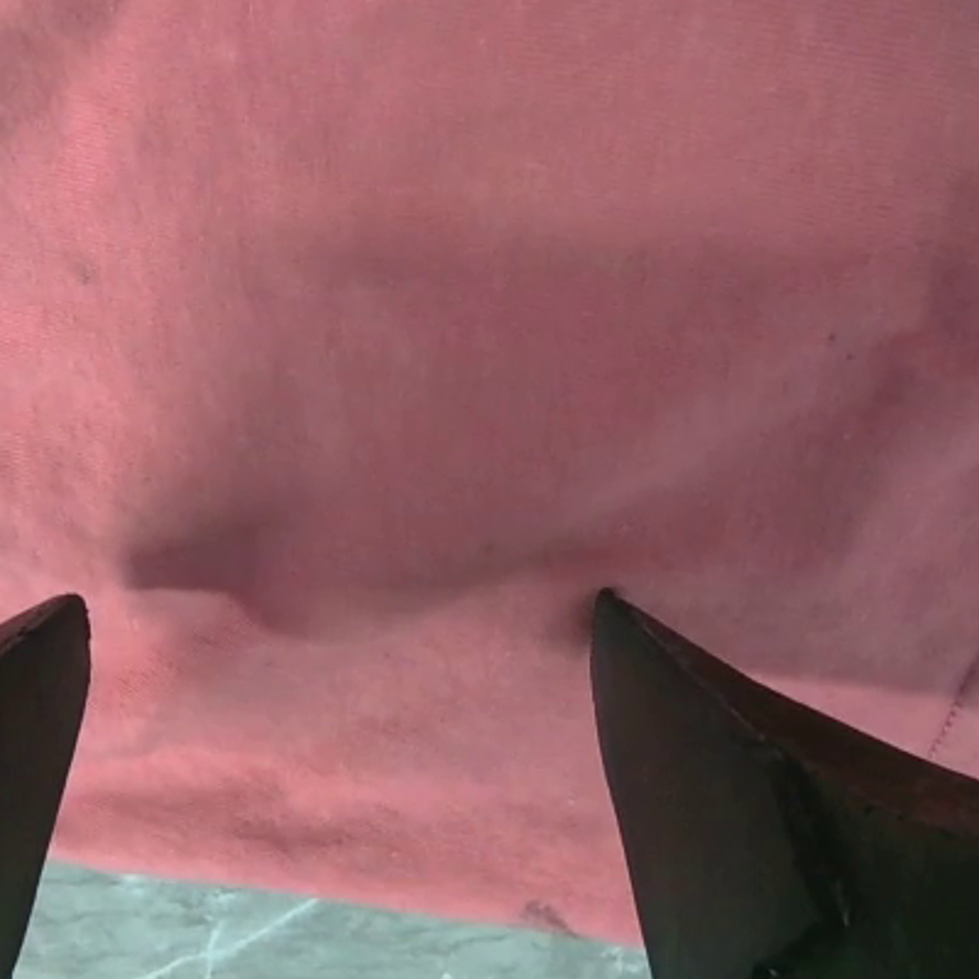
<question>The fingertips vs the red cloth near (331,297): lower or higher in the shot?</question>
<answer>lower</answer>
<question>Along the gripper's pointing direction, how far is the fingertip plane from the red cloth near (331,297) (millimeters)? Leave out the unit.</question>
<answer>22</answer>
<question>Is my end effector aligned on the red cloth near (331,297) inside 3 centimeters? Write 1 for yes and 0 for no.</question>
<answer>0</answer>
